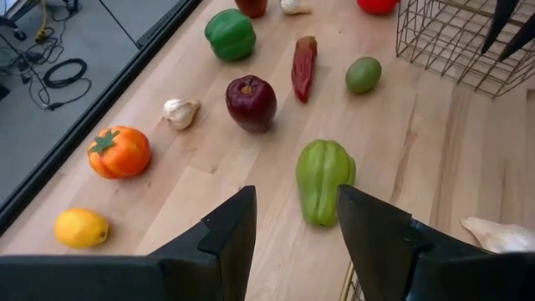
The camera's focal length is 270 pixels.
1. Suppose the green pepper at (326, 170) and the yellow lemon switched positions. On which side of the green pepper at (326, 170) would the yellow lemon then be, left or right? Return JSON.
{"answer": "right"}
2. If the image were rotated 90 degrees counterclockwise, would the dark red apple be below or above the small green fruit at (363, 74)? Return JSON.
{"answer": "below"}
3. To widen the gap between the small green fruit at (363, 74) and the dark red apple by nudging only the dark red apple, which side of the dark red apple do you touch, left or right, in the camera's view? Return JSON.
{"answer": "right"}
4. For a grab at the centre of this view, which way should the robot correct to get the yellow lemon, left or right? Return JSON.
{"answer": "left"}
